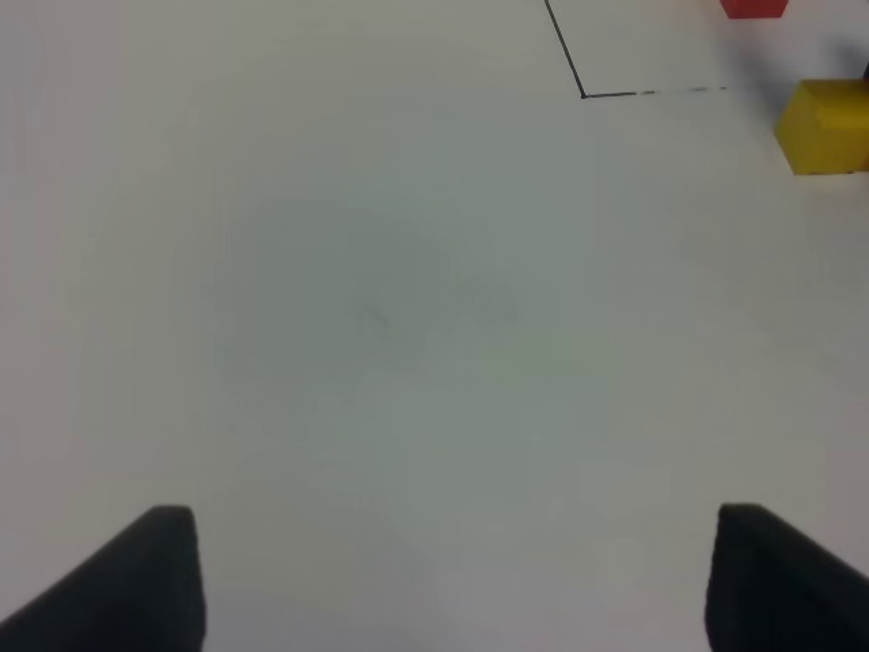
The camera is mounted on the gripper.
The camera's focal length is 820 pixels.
How far am I from the yellow block, measured at the fingertips?
~42.6 cm.
